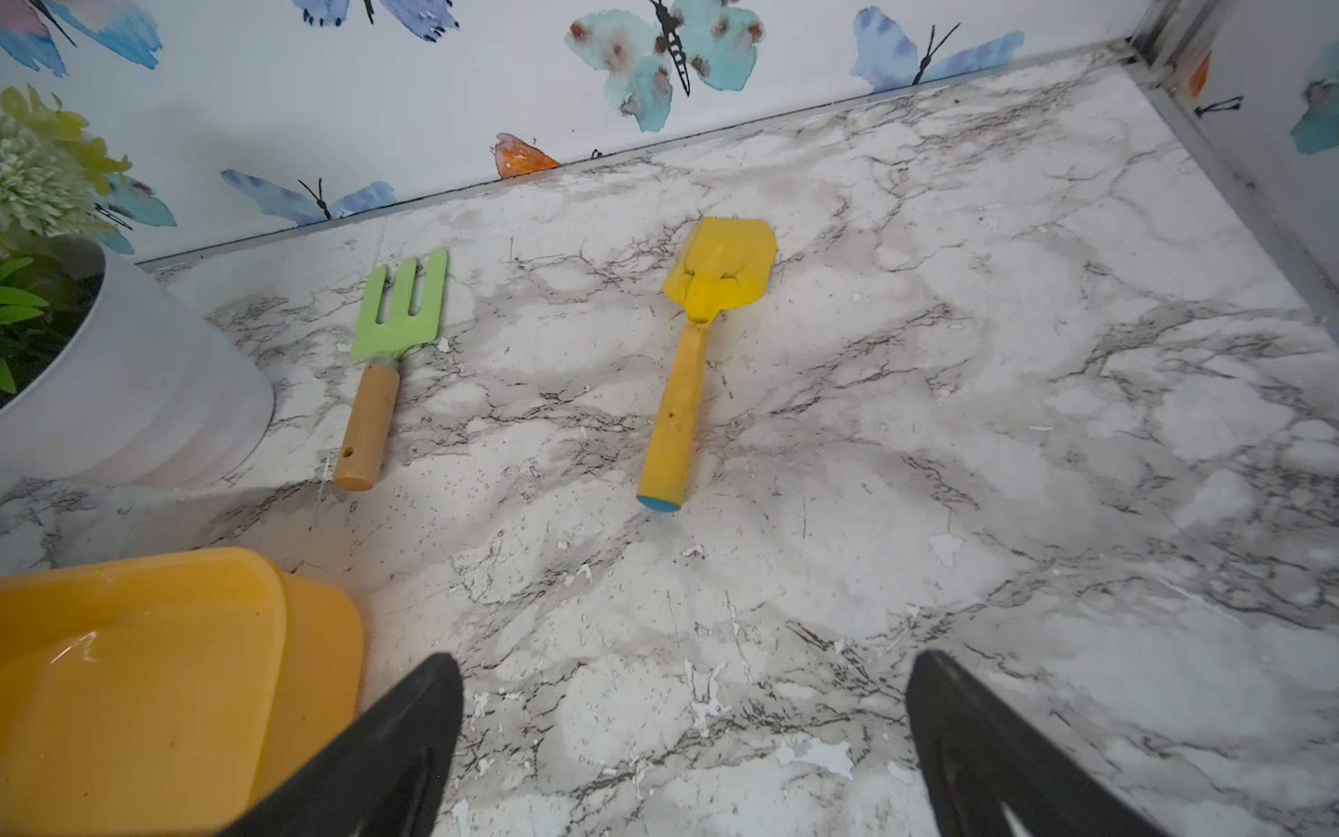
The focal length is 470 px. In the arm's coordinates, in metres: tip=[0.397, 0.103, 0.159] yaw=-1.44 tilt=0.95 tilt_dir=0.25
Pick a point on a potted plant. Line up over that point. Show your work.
Potted plant: at (137, 399)
Going straight down, the gripper lands at: (724, 679)
Gap right in the image ≈ -0.329 m
Gap up in the image ≈ 0.131 m
Image right, in the arm's axes = (cos(yaw), sin(yaw)) = (cos(-1.44), sin(-1.44)) = (0.130, -0.991)
Image up, in the arm's axes = (-sin(yaw), cos(yaw)) = (0.991, 0.130)
Move = gap right × image right + gap up × image up = -0.329 × (0.130, -0.991) + 0.131 × (0.991, 0.130) = (0.087, 0.343) m
New position = tip + move = (0.397, 0.103) + (0.087, 0.343) = (0.484, 0.446) m
Distance to move = √(0.087² + 0.343²) = 0.354 m
Lined up before moving (within 0.02 m)? 0.354 ≥ 0.02, so no
